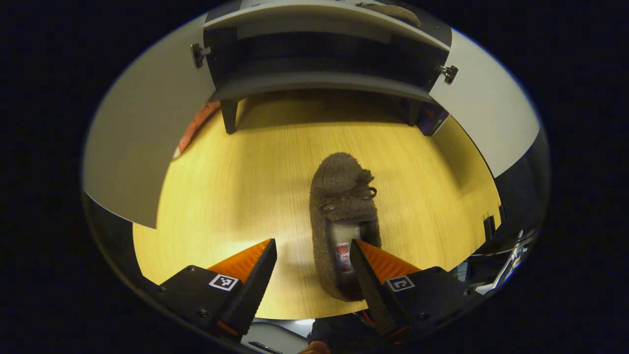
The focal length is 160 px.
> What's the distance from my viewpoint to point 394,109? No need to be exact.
About 27 centimeters
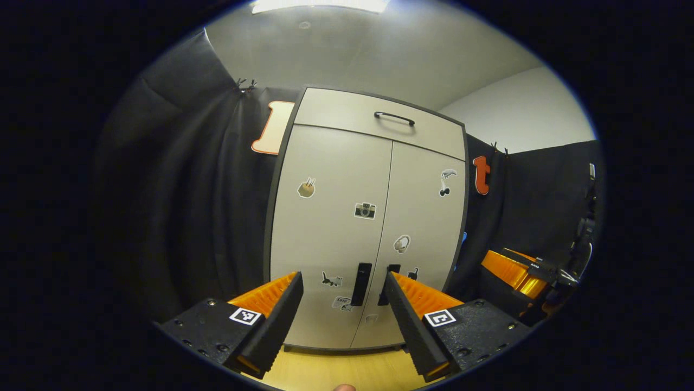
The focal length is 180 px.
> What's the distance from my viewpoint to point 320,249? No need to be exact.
About 36 centimeters
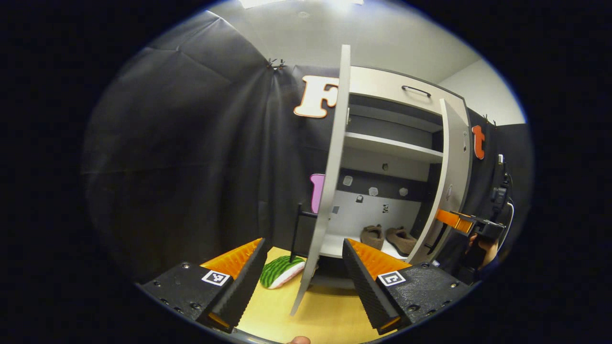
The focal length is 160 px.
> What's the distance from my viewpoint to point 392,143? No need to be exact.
About 43 centimeters
